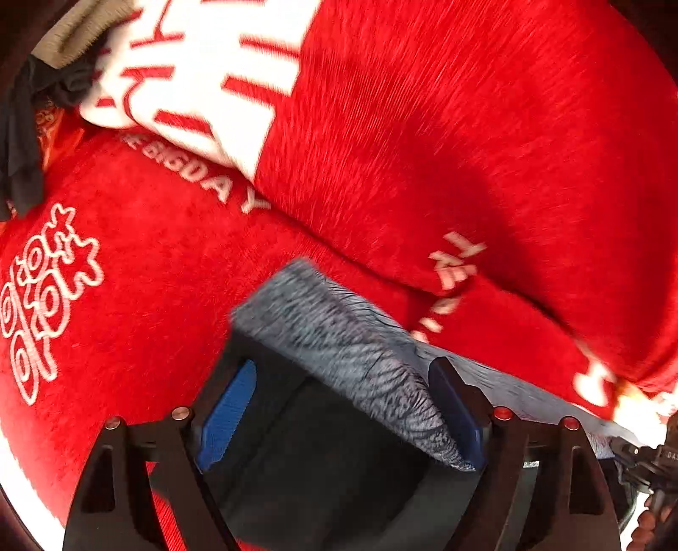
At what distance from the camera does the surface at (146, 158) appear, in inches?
7.2
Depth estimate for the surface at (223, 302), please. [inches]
6.0
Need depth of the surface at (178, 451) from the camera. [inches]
2.0
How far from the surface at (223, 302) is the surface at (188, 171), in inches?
5.2
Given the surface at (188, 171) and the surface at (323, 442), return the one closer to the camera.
surface at (323, 442)
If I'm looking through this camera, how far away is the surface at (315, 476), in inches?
4.3
